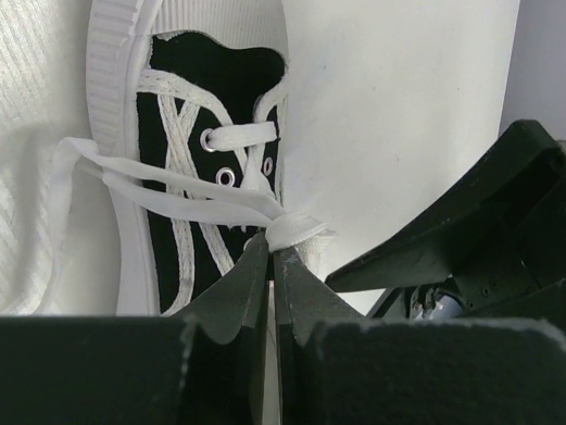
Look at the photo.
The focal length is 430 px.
**In the picture, do the jaws of the gripper sit to the left or to the right of the shoe?**
Right.

**Is it necessary for the black tongue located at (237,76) to move right to become aligned with the motionless gripper? (yes/no)**
Yes.

**Is advancing the gripper 3.7 centimetres enough to take its fingertips past the shoe? (yes/no)**
No.

